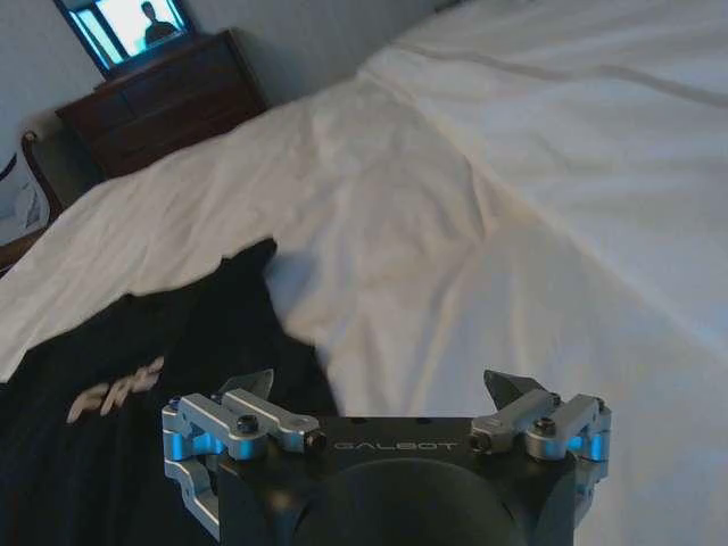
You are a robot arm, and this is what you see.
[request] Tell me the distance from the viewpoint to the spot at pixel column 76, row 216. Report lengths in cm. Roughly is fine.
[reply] 130 centimetres.
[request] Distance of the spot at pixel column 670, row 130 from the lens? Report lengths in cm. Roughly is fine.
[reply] 39 centimetres.
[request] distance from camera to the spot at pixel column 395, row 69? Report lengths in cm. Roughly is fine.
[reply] 112 centimetres.
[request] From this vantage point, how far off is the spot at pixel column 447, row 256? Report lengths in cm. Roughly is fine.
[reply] 49 centimetres.
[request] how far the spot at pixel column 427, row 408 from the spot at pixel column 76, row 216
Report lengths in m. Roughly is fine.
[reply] 1.33 metres.
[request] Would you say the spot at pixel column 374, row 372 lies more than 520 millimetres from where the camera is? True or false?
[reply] False.
